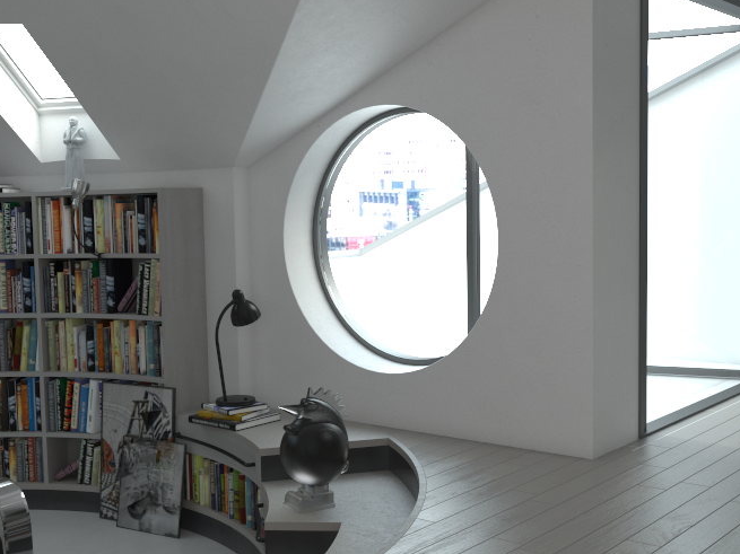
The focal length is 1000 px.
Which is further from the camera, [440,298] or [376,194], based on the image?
[376,194]

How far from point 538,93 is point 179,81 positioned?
73.2 inches

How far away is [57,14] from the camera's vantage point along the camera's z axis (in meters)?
5.03

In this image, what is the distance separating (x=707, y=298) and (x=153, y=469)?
2422cm

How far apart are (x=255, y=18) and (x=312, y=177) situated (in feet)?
5.25

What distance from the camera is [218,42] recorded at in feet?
15.7

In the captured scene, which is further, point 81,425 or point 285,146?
point 81,425

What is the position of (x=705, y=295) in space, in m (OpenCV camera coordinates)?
(9.11, 0.50, 27.76)

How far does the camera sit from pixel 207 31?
15.5 ft

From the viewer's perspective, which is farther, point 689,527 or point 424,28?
point 424,28

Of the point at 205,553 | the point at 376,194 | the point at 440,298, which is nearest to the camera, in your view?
the point at 205,553

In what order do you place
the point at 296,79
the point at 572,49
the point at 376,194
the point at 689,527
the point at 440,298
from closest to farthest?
1. the point at 689,527
2. the point at 572,49
3. the point at 296,79
4. the point at 440,298
5. the point at 376,194

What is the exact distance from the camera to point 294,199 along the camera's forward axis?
5.95m

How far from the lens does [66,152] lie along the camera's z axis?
20.5 ft

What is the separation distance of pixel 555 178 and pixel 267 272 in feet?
6.52

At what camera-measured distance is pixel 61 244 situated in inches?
247

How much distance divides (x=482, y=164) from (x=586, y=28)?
816 mm

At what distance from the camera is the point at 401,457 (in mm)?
5064

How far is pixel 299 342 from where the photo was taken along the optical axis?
233 inches

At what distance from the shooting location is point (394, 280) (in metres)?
25.8

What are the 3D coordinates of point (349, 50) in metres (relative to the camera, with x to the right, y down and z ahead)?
(-0.10, -1.12, 4.95)

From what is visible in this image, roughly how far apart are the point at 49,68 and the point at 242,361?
15.0 metres

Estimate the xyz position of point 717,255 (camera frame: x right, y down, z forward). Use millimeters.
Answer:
(9420, -578, 27702)
